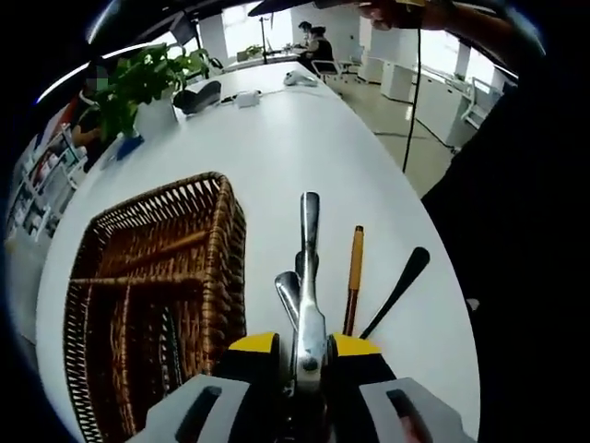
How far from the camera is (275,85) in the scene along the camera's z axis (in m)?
0.507

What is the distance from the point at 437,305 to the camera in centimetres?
13.2

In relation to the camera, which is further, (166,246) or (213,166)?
(213,166)

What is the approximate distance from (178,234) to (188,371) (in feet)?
0.445

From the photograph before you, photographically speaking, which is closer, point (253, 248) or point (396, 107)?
point (253, 248)

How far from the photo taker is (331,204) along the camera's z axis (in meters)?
0.195

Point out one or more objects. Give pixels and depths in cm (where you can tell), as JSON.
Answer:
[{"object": "white table", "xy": [304, 138], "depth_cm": 27.0}, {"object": "spoon", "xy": [287, 288], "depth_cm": 14.6}, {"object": "silver knife", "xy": [308, 249], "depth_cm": 16.3}, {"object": "plant", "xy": [138, 78]}, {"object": "wooden-handled utensil", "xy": [354, 268], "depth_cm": 14.8}, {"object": "brown wicker basket", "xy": [138, 277]}]

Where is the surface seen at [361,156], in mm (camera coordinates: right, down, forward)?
(77, -112, 241)

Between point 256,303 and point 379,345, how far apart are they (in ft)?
0.329

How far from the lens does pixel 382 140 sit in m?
1.543

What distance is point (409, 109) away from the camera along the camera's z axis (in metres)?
2.122

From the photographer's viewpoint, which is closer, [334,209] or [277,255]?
[277,255]

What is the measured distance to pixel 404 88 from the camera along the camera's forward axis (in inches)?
80.92

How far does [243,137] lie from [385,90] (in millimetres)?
3249

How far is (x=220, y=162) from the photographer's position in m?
0.251

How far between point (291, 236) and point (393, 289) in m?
0.100

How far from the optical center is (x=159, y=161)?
28.6cm

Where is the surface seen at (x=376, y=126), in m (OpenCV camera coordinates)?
(0.743, -1.166, 1.690)
